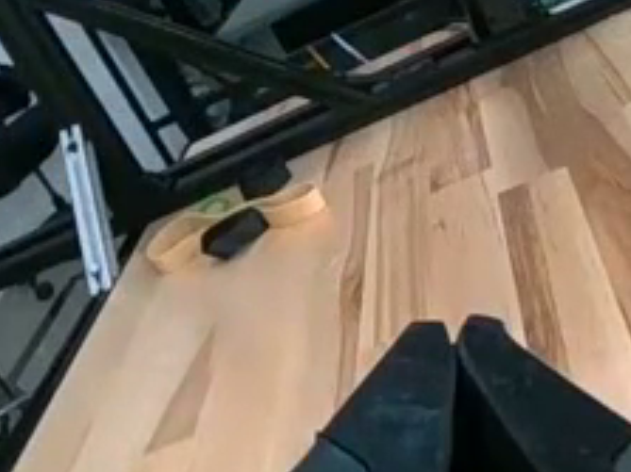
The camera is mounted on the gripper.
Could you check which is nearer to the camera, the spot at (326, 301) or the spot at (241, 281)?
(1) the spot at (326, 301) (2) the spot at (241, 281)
1

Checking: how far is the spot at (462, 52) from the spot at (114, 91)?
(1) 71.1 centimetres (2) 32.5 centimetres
2

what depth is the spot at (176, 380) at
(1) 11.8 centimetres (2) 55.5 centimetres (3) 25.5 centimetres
2

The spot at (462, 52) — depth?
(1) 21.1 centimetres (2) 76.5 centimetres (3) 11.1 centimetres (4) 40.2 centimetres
2

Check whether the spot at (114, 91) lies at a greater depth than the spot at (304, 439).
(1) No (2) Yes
2

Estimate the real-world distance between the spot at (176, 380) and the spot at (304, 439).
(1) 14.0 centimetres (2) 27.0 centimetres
1

